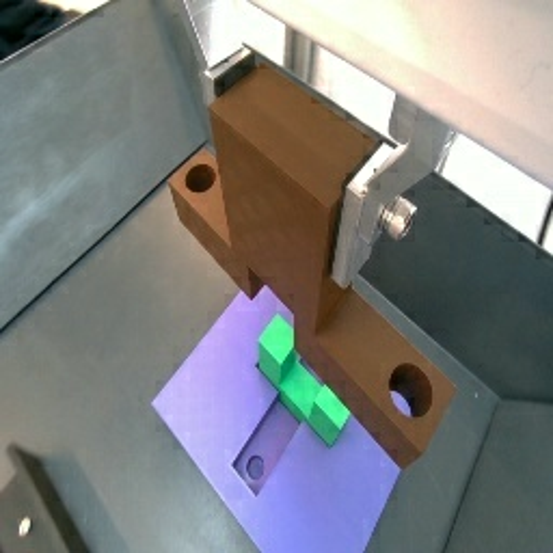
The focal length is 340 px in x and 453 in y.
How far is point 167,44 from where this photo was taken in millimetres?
539

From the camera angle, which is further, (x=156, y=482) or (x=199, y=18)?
(x=156, y=482)

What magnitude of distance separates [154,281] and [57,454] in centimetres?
19.5

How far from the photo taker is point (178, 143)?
566 millimetres

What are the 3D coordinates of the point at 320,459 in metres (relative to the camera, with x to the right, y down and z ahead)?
(0.051, 0.139, 0.340)

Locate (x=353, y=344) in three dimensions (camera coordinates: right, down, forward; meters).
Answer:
(0.041, 0.025, 0.166)

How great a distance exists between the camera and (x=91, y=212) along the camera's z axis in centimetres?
49.9

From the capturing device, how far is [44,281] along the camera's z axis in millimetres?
469

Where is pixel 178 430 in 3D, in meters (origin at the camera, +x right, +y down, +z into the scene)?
(-0.096, 0.121, 0.350)

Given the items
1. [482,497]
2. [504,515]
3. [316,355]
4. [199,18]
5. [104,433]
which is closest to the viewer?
[199,18]

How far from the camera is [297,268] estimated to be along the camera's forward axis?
14.4cm

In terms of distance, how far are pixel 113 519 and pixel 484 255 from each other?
0.46 metres

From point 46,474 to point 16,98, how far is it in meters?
0.36

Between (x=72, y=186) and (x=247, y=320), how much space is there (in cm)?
30.4

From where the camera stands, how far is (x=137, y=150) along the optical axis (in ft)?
1.73

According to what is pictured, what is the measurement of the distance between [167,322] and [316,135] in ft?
1.25

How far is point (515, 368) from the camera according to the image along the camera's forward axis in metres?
0.39

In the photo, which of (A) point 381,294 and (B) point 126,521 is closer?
(B) point 126,521

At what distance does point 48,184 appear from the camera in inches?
18.41

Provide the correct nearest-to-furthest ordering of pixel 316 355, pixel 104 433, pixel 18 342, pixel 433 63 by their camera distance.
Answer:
pixel 433 63 → pixel 316 355 → pixel 104 433 → pixel 18 342

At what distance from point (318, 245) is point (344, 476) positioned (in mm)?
270

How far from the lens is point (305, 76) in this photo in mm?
521
